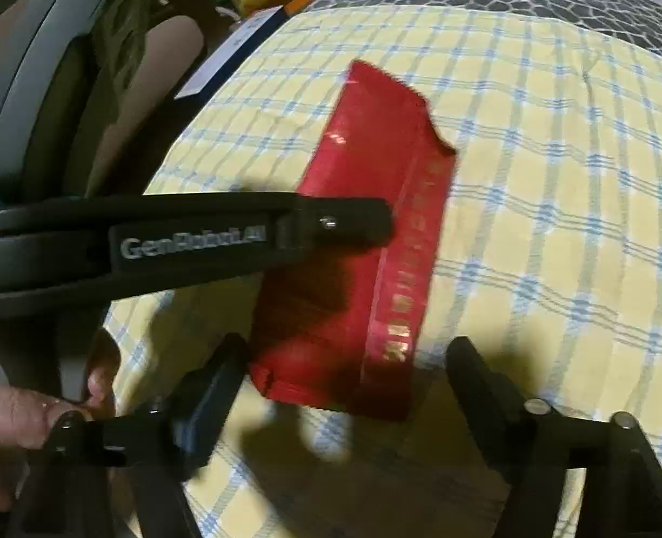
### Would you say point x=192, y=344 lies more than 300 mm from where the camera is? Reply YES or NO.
NO

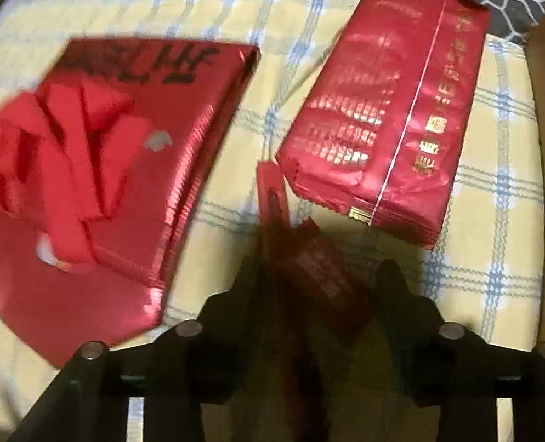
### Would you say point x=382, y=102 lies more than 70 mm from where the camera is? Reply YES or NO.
YES

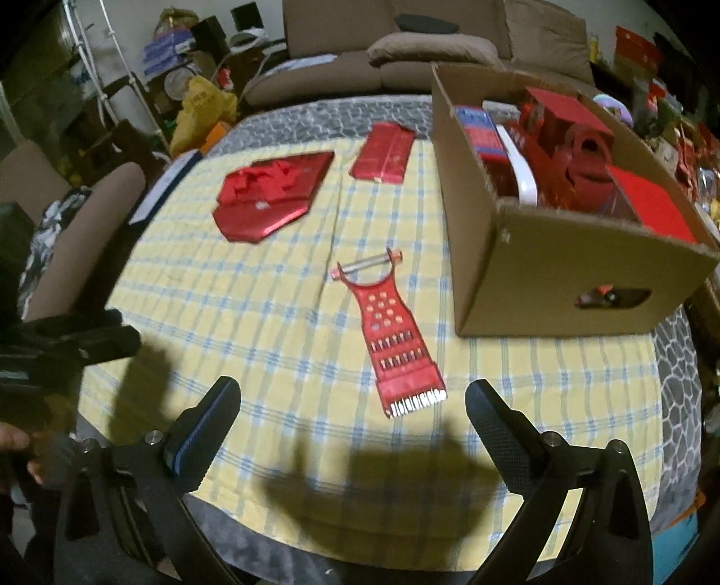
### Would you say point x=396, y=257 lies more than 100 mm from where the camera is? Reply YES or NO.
YES

